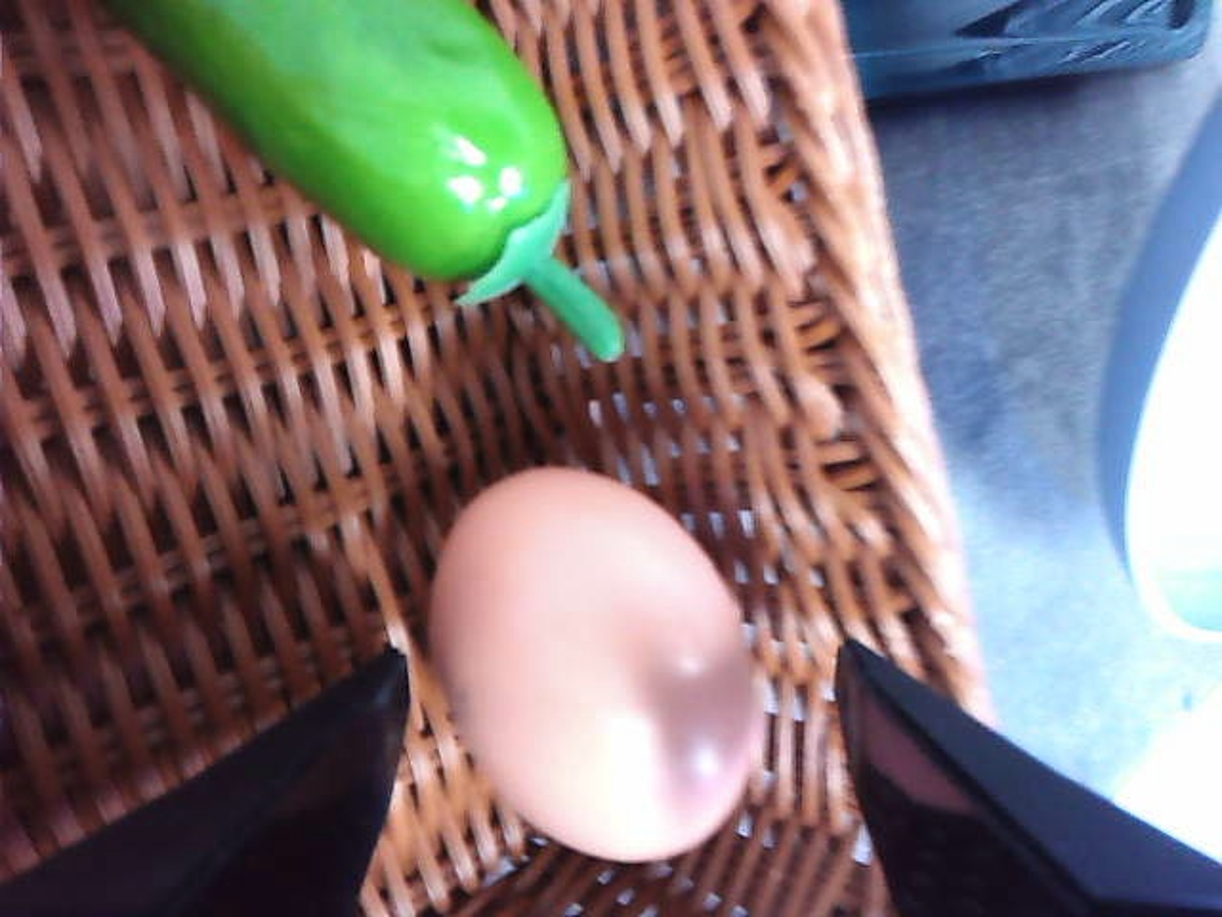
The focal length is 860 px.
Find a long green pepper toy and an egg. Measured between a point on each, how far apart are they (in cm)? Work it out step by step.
Long green pepper toy: pixel (396, 109), depth ≈ 10.2 cm
Egg: pixel (587, 644), depth ≈ 11.7 cm
Offset across the image ≈ 6.9 cm
Depth offset = 11.7 - 10.2 = 1.5 cm
Distance = √(offset across the image² + depth offset²) = √(6.9² + 1.5²) = 7.1 cm
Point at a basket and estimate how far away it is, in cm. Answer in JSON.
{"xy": [252, 419], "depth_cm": 12.4}
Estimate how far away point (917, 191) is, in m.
0.221
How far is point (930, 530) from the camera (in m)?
0.129
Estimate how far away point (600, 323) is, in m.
0.119
